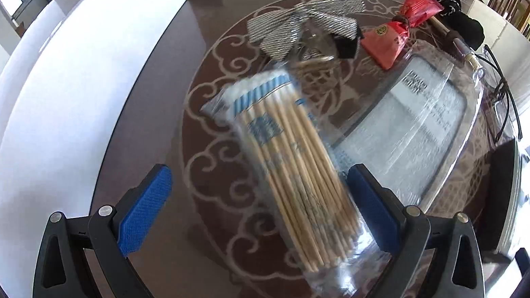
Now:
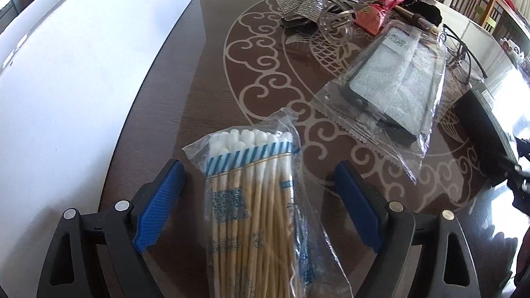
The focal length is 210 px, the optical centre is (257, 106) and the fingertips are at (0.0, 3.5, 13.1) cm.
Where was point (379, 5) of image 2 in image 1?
[400, 24]
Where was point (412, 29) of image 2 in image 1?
[442, 59]
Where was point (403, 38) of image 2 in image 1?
[426, 78]
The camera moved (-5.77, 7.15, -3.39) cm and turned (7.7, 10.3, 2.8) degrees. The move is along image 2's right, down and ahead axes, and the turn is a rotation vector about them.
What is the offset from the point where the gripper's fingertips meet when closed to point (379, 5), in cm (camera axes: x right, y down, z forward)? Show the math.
Match in image 1: (400, 24)
Lens distortion: too large to triangulate
Depth: about 21.8 cm
Right of the camera: about 15.9 cm
Down from the camera: about -13.3 cm
From the fingertips = (right, down, depth) - fingertips = (15.9, -13.3, 21.8) - (0.0, 3.5, 13.1) = (15.9, -16.8, 8.7) cm
Would closing now pinch that exact spot? no
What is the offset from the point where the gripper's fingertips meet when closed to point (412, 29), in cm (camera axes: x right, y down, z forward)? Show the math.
Match in image 1: (442, 59)
Lens distortion: too large to triangulate
Depth: about 21.0 cm
Right of the camera: about 20.7 cm
Down from the camera: about -10.3 cm
From the fingertips = (right, down, depth) - fingertips = (20.7, -10.3, 21.0) - (0.0, 3.5, 13.1) = (20.7, -13.8, 7.9) cm
Would closing now pinch that exact spot? no
